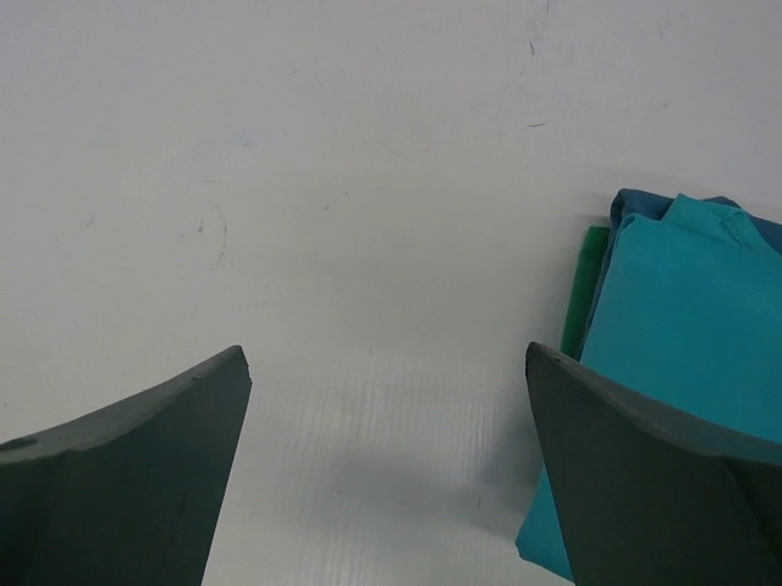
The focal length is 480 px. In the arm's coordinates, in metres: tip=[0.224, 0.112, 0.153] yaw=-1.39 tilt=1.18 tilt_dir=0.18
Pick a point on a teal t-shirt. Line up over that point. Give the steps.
Teal t-shirt: pixel (684, 330)
Where the gripper would land: (389, 397)
Error right in the image ≈ 0.144 m
Error up in the image ≈ 0.024 m
Image right, in the arm's axes = (cos(yaw), sin(yaw)) = (cos(-1.39), sin(-1.39)) = (0.180, -0.984)
Image up, in the arm's axes = (-sin(yaw), cos(yaw)) = (0.984, 0.180)
Move = error right × image right + error up × image up = 0.144 × (0.180, -0.984) + 0.024 × (0.984, 0.180) = (0.050, -0.137) m
Target = tip + move = (0.224, 0.112) + (0.050, -0.137) = (0.274, -0.025) m
Distance to move = √(0.050² + (-0.137)²) = 0.146 m
Lined up before the move (within 0.02 m)? 0.146 ≥ 0.02, so no
